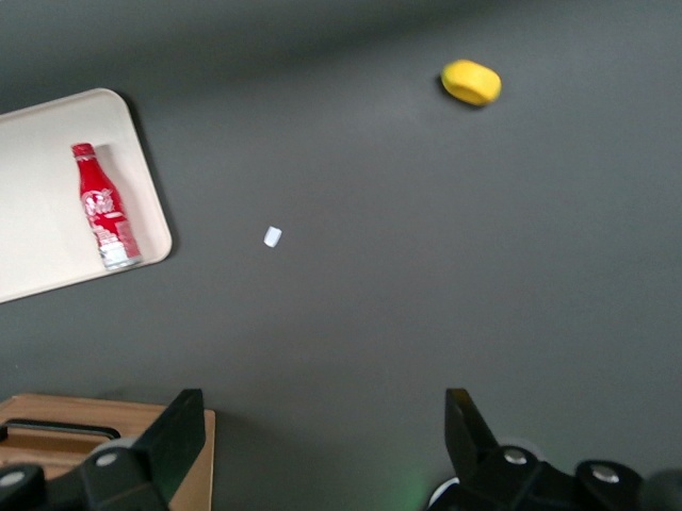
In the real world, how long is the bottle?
19.2 cm
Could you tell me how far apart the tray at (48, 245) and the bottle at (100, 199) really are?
13.9 cm
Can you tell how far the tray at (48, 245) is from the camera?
64.9 cm
